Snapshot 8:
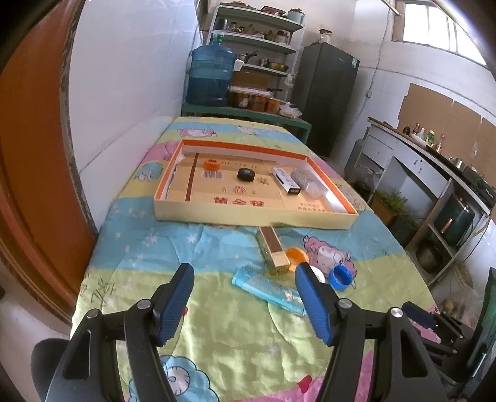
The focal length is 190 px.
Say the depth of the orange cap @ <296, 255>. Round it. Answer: 9 inches
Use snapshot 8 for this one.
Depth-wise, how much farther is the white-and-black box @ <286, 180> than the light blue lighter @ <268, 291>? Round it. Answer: 6 inches
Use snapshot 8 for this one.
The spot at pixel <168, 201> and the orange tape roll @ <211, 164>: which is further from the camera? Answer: the orange tape roll @ <211, 164>
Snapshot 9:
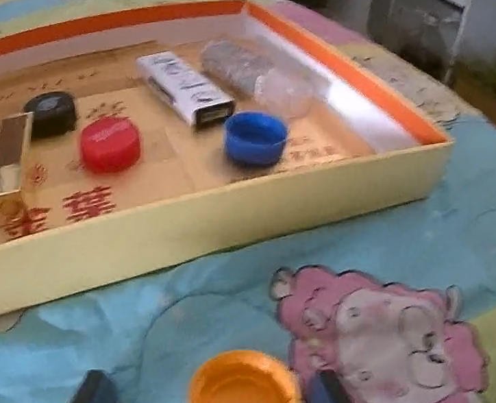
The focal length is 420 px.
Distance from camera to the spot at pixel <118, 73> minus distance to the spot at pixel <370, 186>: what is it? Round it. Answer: 4 inches
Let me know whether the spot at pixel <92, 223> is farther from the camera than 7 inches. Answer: no
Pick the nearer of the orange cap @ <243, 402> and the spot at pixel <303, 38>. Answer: the orange cap @ <243, 402>
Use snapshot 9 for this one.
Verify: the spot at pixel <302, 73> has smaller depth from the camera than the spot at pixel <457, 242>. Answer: no
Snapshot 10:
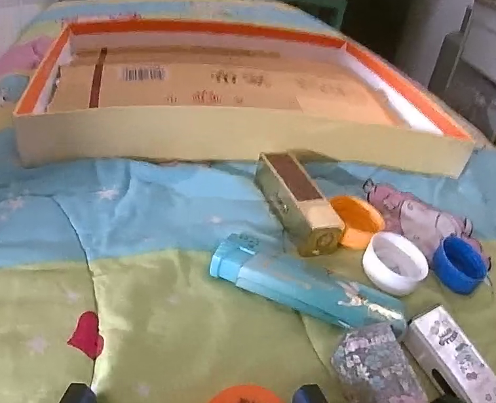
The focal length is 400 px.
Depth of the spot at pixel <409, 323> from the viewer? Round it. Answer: 6 inches
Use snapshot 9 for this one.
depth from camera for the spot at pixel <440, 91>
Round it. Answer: 12 inches
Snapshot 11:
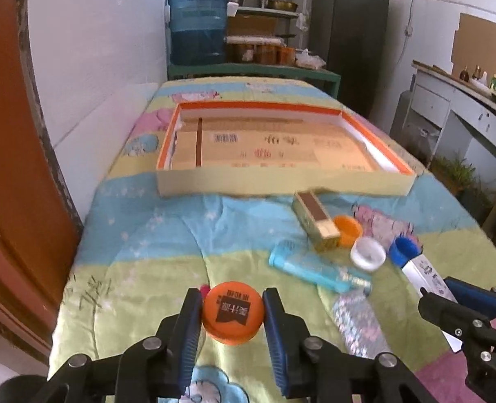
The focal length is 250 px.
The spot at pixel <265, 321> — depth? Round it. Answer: 4 inches
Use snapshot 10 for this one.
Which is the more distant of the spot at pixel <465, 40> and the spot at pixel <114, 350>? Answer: the spot at pixel <465, 40>
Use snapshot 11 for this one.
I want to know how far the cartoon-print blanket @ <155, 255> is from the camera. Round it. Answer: 7 inches
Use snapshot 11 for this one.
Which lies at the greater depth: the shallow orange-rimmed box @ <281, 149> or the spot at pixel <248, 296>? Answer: the shallow orange-rimmed box @ <281, 149>
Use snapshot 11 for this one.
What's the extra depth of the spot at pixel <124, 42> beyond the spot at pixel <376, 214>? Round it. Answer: 4 inches
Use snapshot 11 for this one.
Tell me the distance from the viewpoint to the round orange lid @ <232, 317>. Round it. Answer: 4 inches
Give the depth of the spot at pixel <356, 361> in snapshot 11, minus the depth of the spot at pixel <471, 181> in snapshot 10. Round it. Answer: -9 inches
